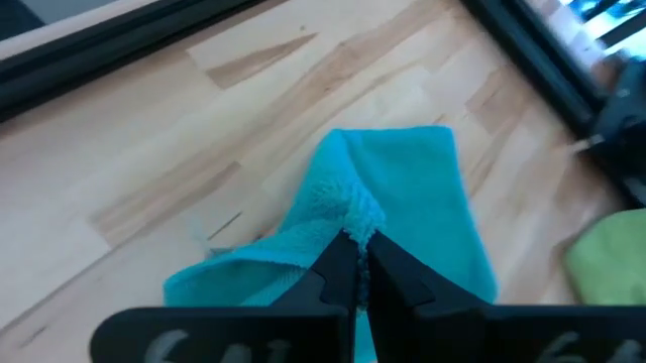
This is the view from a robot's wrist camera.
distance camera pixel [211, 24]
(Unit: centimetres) Approximately 25 centimetres.
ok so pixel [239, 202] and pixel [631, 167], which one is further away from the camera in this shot I'd go with pixel [631, 167].
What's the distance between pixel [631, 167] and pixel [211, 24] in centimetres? roughly 45 centimetres
